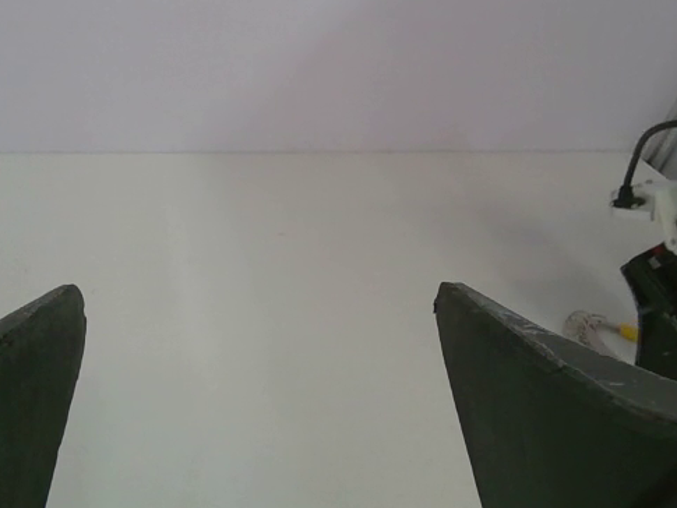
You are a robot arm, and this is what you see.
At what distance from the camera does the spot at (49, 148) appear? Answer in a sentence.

The scene depth at the spot at (49, 148) is 27.5 inches.

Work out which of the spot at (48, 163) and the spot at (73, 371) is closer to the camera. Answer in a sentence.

Between the spot at (73, 371) and the spot at (48, 163), the nearer to the camera turns out to be the spot at (73, 371).

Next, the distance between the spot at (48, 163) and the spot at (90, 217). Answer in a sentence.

The distance separating the spot at (48, 163) and the spot at (90, 217) is roughly 4.7 inches.

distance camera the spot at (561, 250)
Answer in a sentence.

The photo places the spot at (561, 250) at a depth of 30.0 inches.

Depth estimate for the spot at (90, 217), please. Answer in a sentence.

The distance from the camera to the spot at (90, 217) is 24.5 inches.

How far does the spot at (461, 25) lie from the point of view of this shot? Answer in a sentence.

The camera sees the spot at (461, 25) at a depth of 30.7 inches.

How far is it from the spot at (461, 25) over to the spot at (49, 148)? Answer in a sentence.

The distance separating the spot at (461, 25) and the spot at (49, 148) is roughly 21.3 inches.

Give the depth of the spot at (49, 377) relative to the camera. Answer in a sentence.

Measured from the camera, the spot at (49, 377) is 4.7 inches away.

